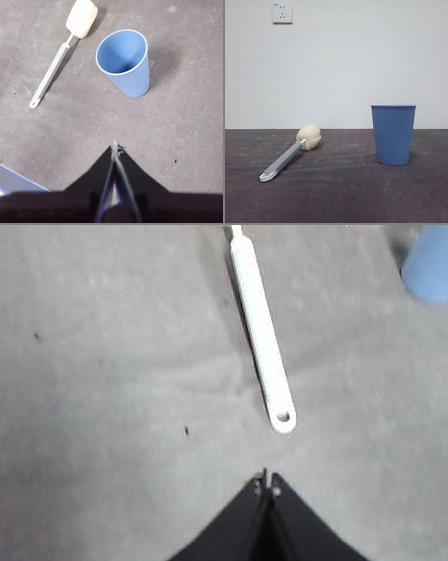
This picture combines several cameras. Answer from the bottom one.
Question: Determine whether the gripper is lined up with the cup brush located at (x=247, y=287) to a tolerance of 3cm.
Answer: yes

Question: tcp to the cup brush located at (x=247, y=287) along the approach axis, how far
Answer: 12.4in

